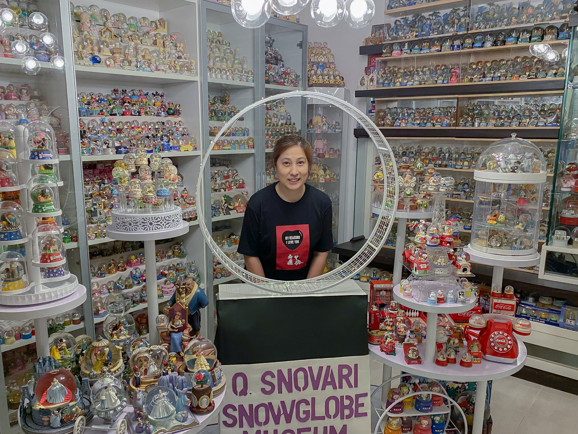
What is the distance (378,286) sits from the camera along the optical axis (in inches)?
81.7

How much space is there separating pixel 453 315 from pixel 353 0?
1.52 metres

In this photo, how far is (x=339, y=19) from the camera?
2.08 metres

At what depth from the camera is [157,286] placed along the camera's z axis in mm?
3047

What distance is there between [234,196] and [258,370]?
2.35 metres

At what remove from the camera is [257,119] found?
377 cm

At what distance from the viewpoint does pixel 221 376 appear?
60.2 inches

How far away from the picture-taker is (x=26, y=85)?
7.70 feet

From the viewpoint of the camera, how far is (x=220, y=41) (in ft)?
11.6

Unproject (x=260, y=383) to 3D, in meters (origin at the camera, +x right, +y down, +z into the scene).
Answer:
(-0.11, 0.61, 1.62)

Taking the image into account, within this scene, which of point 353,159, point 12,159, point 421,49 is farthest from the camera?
point 353,159

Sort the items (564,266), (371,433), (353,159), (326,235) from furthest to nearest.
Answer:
(353,159) → (564,266) → (326,235) → (371,433)

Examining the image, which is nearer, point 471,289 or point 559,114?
point 471,289

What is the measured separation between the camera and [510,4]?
335cm

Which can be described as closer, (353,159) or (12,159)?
(12,159)

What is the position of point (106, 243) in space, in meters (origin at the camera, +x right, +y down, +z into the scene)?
(-1.29, 0.18, 3.09)

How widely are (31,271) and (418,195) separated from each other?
185 cm

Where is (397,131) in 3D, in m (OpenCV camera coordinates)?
(0.99, -0.78, 3.97)

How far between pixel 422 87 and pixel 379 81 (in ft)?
1.44

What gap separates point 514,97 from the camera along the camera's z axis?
342 centimetres

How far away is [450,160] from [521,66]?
34.9 inches

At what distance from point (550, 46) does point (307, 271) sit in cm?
249
